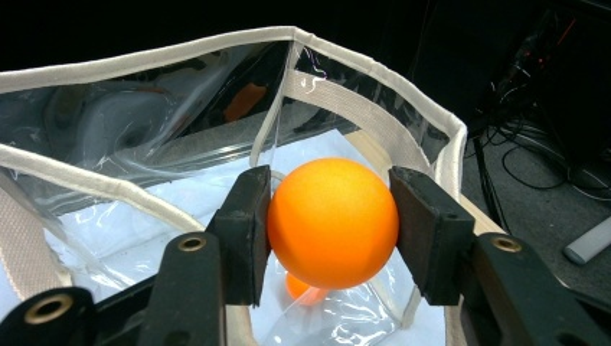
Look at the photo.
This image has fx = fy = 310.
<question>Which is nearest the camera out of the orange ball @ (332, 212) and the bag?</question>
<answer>orange ball</answer>
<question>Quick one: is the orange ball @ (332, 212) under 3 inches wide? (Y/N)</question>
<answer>Y</answer>
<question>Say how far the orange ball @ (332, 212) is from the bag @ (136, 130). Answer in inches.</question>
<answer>7.7</answer>
